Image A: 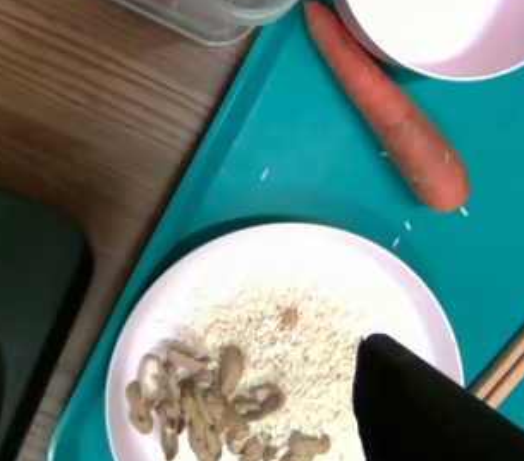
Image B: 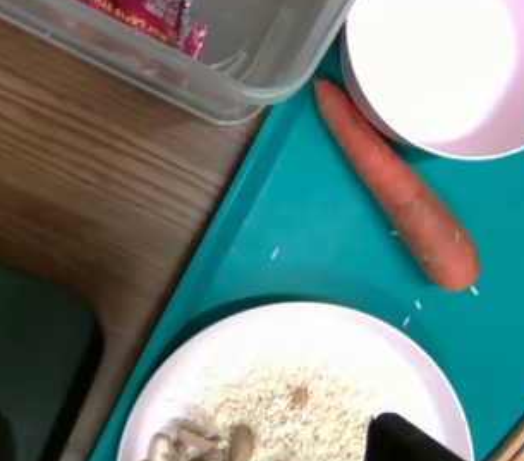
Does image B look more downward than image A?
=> No.
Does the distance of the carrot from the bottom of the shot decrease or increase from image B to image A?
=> Increase.
